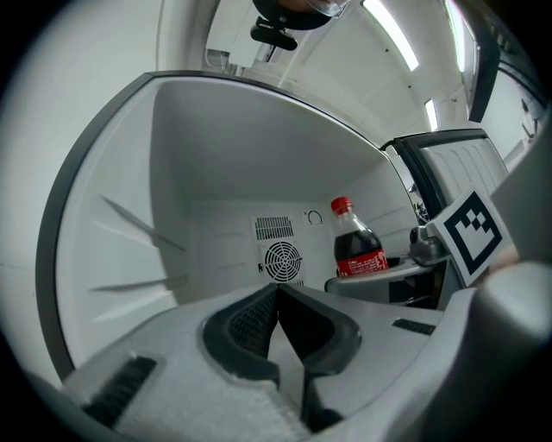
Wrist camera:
Please compare the bottle near (x=358, y=245) and the round fan grille near (x=282, y=260) and say which is nearer to the camera.
Looks like the bottle.
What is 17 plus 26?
17 plus 26 is 43.
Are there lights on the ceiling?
Yes, there are.
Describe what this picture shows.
A gripper reaches into an open white compartment, like a small fridge, with a red-capped bottle of dark drink on the right and a vent at the back.
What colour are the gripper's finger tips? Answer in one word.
Black
